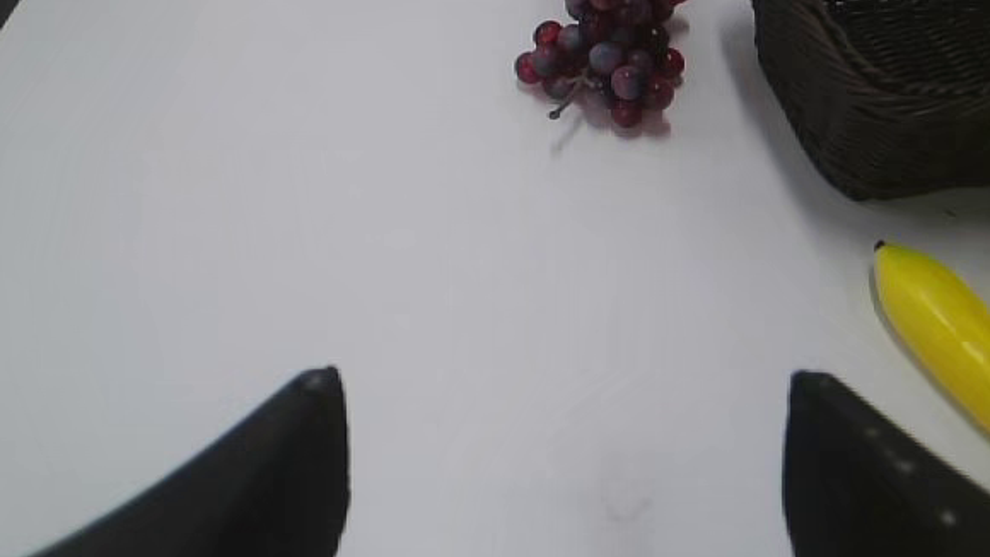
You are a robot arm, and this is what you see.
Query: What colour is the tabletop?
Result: White
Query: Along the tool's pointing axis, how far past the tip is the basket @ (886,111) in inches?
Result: 9.5 inches
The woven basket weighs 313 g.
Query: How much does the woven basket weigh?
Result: 313 g
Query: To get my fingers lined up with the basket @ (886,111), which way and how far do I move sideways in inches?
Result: 5.3 inches to the right
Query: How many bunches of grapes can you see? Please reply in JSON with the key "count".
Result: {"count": 1}
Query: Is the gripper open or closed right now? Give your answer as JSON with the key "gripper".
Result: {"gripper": "open"}
